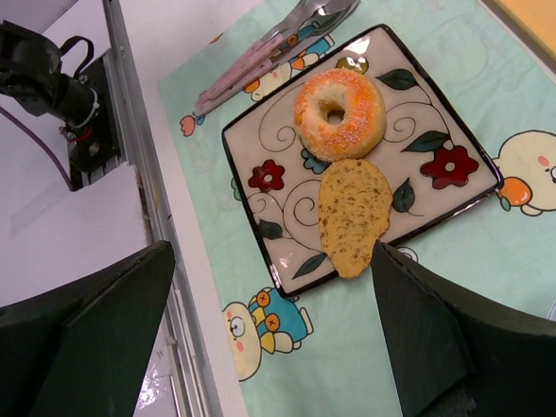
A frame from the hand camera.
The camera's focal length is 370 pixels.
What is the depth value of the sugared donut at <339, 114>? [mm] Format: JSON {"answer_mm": 349}
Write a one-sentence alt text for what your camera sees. A ring-shaped bread and a flat, speckled slice sit on a square floral plate atop a pale green cartoon-print cloth, with dark gripper fingers in the foreground.
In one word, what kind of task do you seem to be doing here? Serving
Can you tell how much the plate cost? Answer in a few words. No, I can't tell its price.
